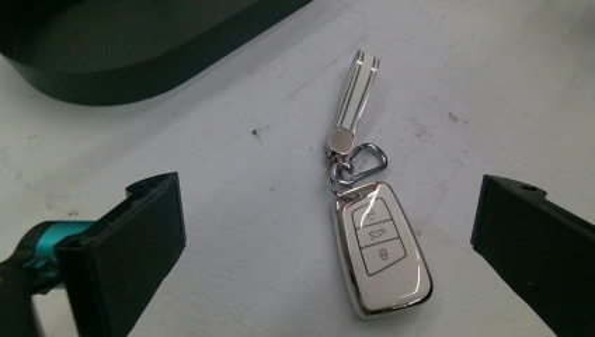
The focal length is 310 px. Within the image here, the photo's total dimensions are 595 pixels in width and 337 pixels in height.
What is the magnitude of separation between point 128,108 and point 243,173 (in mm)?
97

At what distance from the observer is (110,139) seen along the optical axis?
0.646 ft

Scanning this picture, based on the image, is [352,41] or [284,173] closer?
[284,173]

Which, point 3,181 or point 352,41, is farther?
point 352,41

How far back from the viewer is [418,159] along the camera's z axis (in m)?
0.206

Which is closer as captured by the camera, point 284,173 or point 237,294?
point 237,294

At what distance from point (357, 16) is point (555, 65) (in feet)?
0.593

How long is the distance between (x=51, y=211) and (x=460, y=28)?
352mm

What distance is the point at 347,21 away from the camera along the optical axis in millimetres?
279

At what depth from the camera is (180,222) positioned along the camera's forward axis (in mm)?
88

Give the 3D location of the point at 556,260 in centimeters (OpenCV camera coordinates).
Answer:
(5.8, 2.1, 6.8)

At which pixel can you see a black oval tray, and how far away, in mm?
(105, 48), 237 mm

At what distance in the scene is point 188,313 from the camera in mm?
150

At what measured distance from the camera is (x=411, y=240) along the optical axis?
16.1 centimetres

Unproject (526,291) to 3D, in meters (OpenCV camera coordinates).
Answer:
(0.057, 0.031, 0.075)

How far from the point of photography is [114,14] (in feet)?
0.843

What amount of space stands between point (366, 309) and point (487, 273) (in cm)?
7.9

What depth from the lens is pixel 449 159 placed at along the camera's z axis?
0.208 metres
